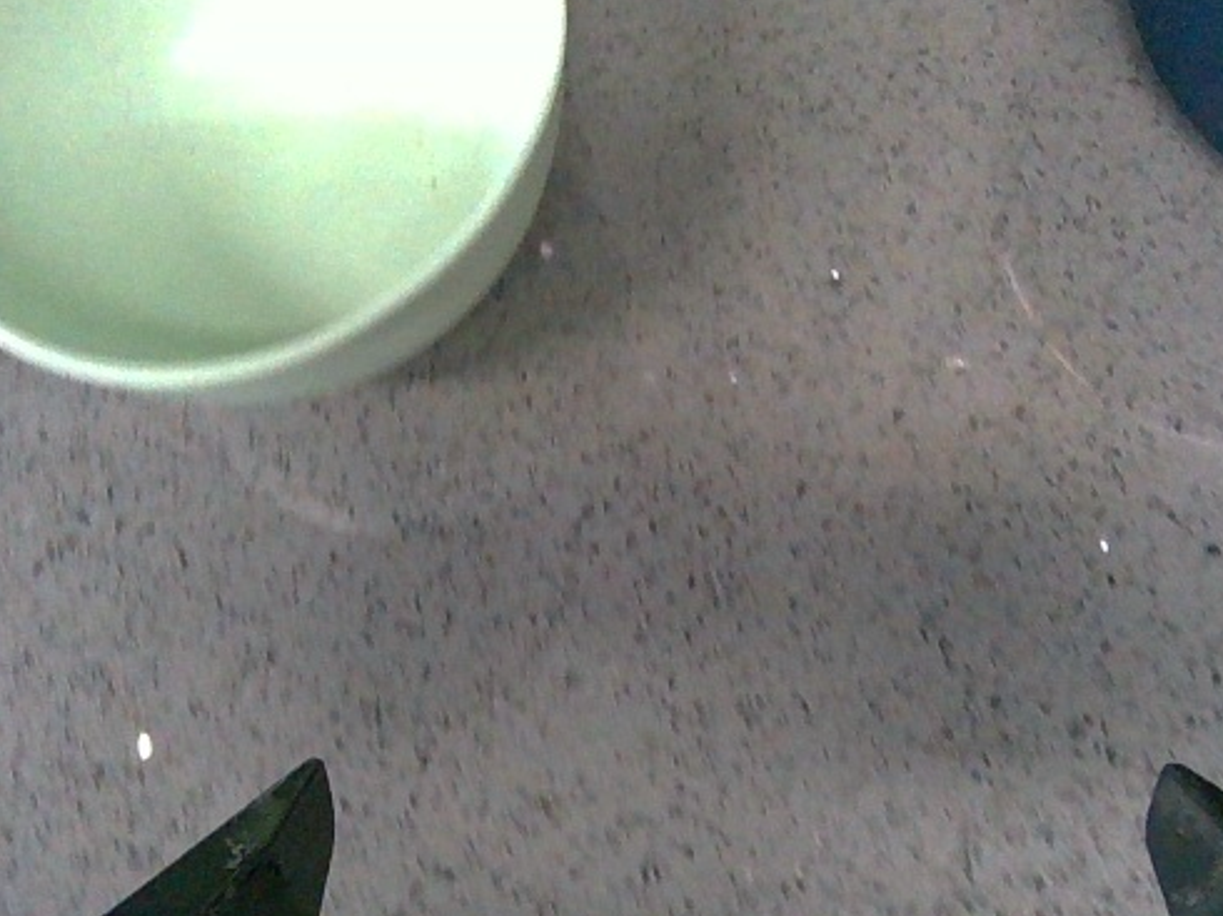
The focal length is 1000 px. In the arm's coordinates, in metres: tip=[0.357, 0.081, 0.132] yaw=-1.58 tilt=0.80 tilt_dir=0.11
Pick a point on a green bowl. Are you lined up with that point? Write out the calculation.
Green bowl: at (220, 175)
Where the gripper would land if lowered straight down: (734, 813)
Gap right in the image ≈ -0.122 m
Gap up in the image ≈ 0.150 m
Image right, in the arm's axes = (cos(yaw), sin(yaw)) = (cos(-1.58), sin(-1.58)) = (-0.009, -1.000)
Image up, in the arm's axes = (-sin(yaw), cos(yaw)) = (1.000, -0.009)
Move = gap right · image right + gap up · image up = -0.122 · (-0.009, -1.000) + 0.150 · (1.000, -0.009) = (0.151, 0.121) m
Goal = tip + move = (0.357, 0.081) + (0.151, 0.121) = (0.508, 0.202) m
Length of the move = √(0.151² + 0.121²) = 0.193 m
Lined up (within 0.02 m)? 0.193 ≥ 0.02, so no
